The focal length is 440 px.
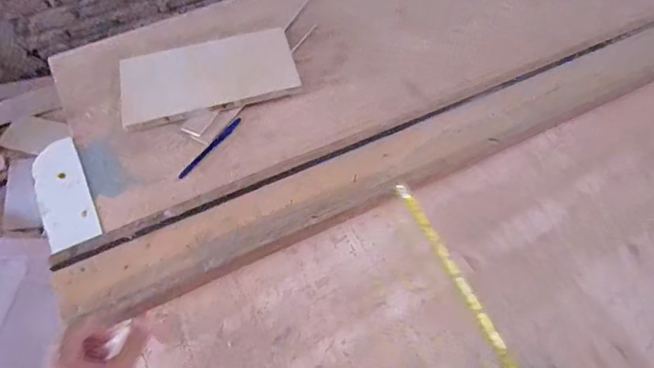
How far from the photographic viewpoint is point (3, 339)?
1.32m

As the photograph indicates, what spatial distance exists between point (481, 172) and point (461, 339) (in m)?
0.28

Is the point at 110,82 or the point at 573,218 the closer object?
the point at 573,218

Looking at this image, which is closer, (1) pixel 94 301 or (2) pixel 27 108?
(1) pixel 94 301

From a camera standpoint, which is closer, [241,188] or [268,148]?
[241,188]

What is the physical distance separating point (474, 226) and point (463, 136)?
16.3cm

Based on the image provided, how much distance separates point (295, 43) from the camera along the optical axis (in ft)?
2.93

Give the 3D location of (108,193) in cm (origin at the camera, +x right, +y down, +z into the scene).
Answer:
(-34.6, 1.7, 72.5)

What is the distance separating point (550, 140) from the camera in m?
0.75

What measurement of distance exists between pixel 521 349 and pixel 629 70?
23.79 inches

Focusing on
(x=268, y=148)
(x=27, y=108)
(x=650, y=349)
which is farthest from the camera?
(x=27, y=108)

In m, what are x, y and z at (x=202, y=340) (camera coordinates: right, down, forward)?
(-0.168, 0.213, 0.593)

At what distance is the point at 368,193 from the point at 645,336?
450 mm

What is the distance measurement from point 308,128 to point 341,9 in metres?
0.37

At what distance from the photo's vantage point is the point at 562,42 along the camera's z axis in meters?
0.92

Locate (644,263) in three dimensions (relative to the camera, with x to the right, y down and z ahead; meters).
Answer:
(0.489, 0.122, 0.627)

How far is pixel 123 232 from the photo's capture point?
64.6cm

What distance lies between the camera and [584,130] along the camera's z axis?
762mm

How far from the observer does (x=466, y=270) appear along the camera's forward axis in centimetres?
64.9

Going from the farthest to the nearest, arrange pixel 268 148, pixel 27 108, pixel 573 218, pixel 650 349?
pixel 27 108
pixel 268 148
pixel 573 218
pixel 650 349

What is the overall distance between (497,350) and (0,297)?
1481 millimetres

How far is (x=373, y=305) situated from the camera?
61.1cm

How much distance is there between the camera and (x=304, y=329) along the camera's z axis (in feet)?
1.97
